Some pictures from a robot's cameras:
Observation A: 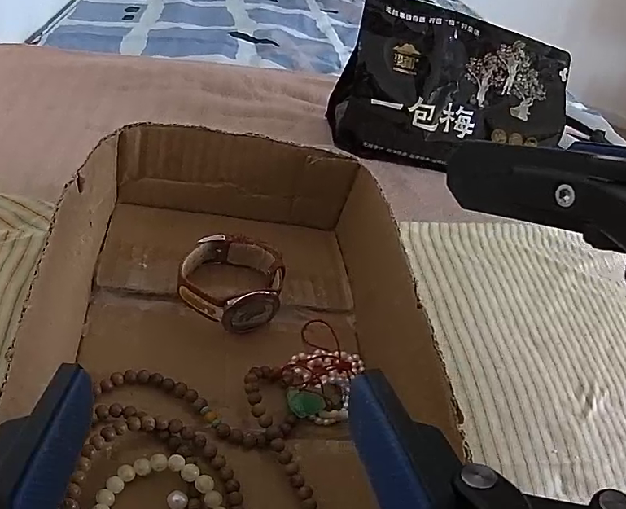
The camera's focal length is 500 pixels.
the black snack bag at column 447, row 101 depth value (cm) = 44.0
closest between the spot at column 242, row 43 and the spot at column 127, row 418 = spot at column 127, row 418
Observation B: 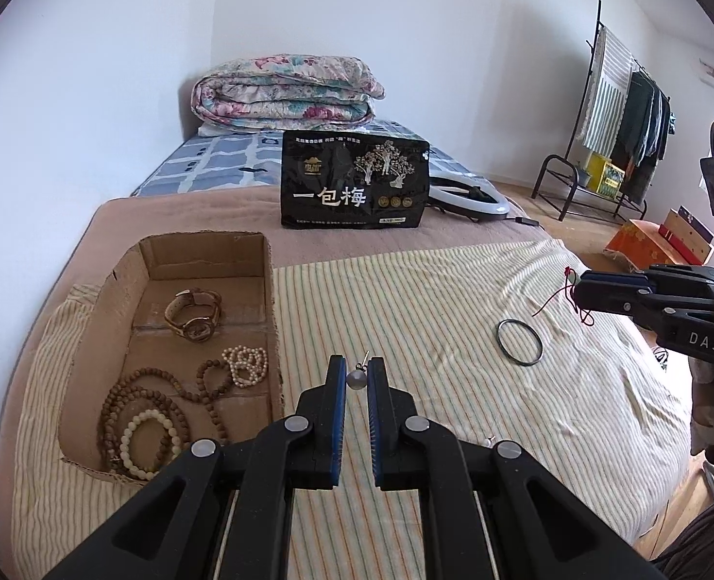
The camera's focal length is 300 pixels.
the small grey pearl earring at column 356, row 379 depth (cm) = 11.4
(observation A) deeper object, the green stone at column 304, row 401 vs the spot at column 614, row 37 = spot at column 614, row 37
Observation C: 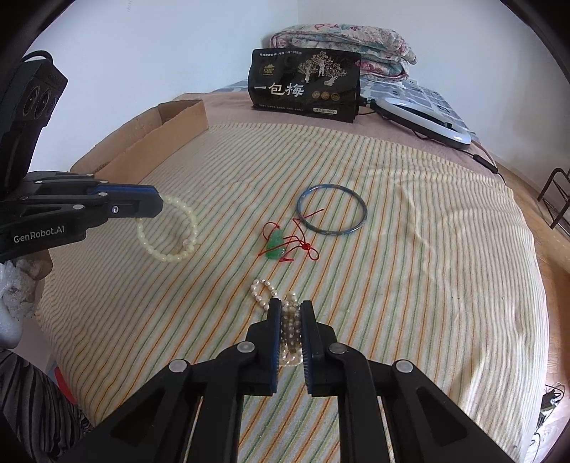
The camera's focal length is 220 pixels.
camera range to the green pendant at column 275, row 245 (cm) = 18.7
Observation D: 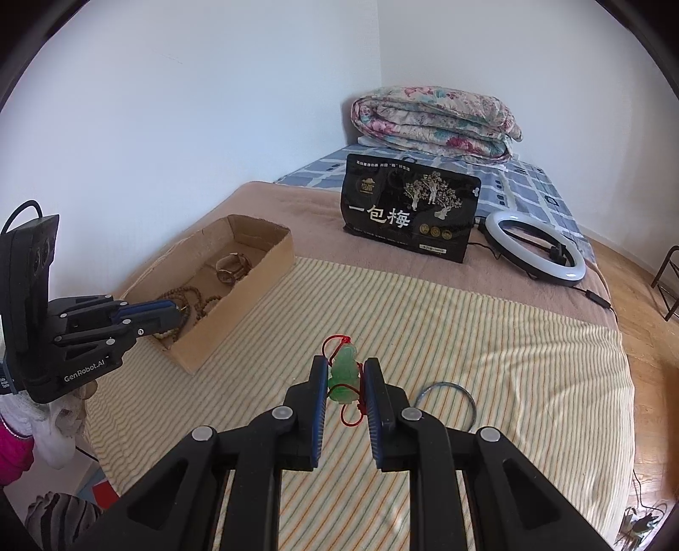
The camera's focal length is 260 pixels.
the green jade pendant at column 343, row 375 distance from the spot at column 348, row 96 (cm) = 129.1
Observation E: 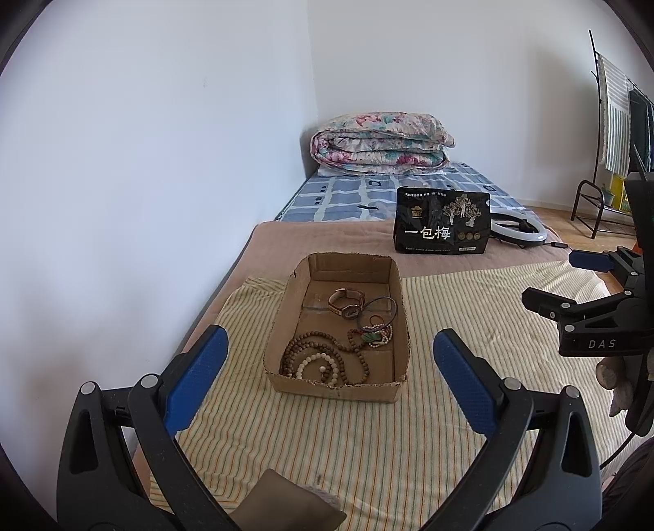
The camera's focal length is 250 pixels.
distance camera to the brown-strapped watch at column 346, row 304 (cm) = 42.5
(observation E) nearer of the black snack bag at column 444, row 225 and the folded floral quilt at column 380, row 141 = black snack bag
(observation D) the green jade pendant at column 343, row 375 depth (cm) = 12.3
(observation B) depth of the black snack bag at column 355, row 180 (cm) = 43.6
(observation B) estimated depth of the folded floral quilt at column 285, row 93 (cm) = 91.6
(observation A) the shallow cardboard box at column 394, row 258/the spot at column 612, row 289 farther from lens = spot at column 612, row 289
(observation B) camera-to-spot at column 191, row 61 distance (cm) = 79.8
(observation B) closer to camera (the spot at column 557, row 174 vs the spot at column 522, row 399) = spot at column 522, row 399
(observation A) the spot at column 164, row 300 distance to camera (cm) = 27.0
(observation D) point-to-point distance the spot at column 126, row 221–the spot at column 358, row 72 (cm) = 122.6
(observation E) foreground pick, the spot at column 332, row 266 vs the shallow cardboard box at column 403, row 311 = shallow cardboard box at column 403, row 311
